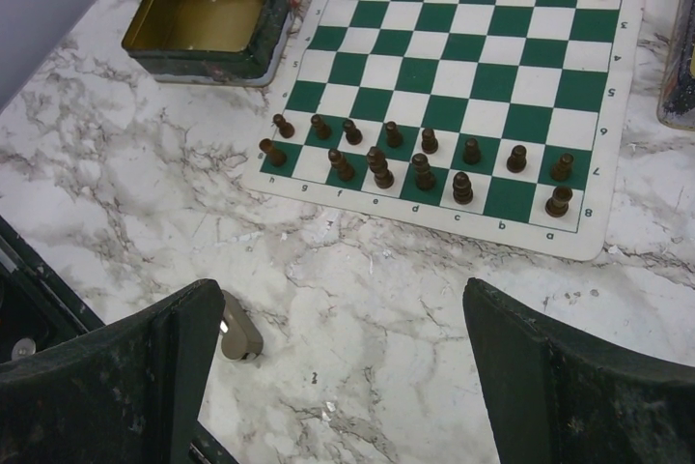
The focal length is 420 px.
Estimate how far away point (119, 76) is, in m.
0.533
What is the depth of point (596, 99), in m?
0.359
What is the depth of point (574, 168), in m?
0.346
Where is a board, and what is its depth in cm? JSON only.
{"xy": [499, 72], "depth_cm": 39.1}
